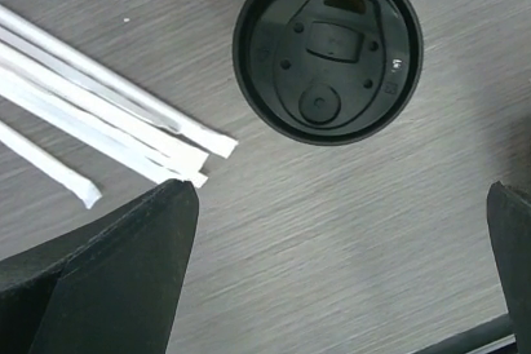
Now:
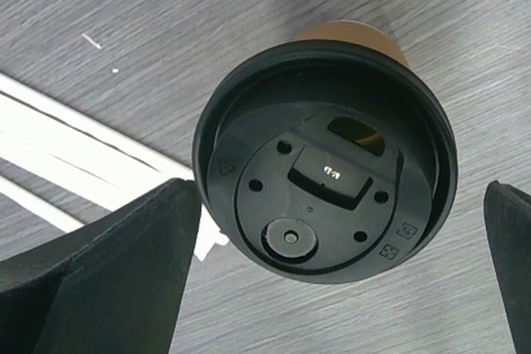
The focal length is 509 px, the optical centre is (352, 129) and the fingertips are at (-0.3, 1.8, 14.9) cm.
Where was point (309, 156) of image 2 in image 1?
[317, 30]
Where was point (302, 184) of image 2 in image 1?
[317, 54]
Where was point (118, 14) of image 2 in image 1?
out of view
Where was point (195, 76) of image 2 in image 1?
[197, 29]
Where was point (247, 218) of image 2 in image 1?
[285, 94]
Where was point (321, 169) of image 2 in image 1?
[328, 38]
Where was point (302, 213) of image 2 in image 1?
[324, 77]
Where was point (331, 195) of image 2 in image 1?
[339, 58]
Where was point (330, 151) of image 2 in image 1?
[329, 22]
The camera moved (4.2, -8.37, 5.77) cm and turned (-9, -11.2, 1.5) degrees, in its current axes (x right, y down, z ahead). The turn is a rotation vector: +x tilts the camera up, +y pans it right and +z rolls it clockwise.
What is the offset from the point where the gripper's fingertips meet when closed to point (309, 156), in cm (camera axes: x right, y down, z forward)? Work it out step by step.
In image 1: (317, 30)
Lens distortion: small
Corrected for the turn = (317, 30) rotated by (9, 11.2, -1.5) degrees = (414, -58)
Shift in y = -58 - 156 = -214 px
Pixels from centre = -58 - 129 = -187 px
Depth = (focal length * move down - pixels from centre * move ahead) / shift = (509 * (-8.37) - (-187) * 5.77) / (-214) = (-4260.33 - (-1078.99)) / (-214) = -3181.34 / (-214) = 14.9 cm
Right of the camera = (x - centre x) * depth / focal length = (309 - 352) * 14.9 / 509 = -1.3 cm
Down from the camera = (y - centre y) * depth / focal length = (156 - 129) * 14.9 / 509 = 0.8 cm
Offset = (right, down, depth) - fingertips = (-1.3, 0.8, 14.9) - (-0.3, 1.8, 14.9) = (-1.0, -1.0, 0.0) cm
Between the fingers? maybe
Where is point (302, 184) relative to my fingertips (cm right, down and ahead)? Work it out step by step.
In image 1: (317, 54)
Lens distortion: small
Corrected for the turn = (317, 54) rotated by (9, 11.2, -1.5) degrees = (415, -32)
Shift in y = -32 - 184 = -216 px
Pixels from centre = -32 - 129 = -161 px
Depth = (focal length * move down - pixels from centre * move ahead) / shift = (509 * (-8.37) - (-161) * 5.77) / (-216) = (-4260.33 - (-928.97)) / (-216) = -3331.36 / (-216) = 15.4 cm
Right of the camera = (x - centre x) * depth / focal length = (302 - 352) * 15.4 / 509 = -1.5 cm
Down from the camera = (y - centre y) * depth / focal length = (184 - 129) * 15.4 / 509 = 1.7 cm
Offset = (right, down, depth) - fingertips = (-1.5, 1.7, 15.4) - (-0.3, 1.8, 14.9) = (-1.2, -0.1, 0.5) cm
Between the fingers? yes
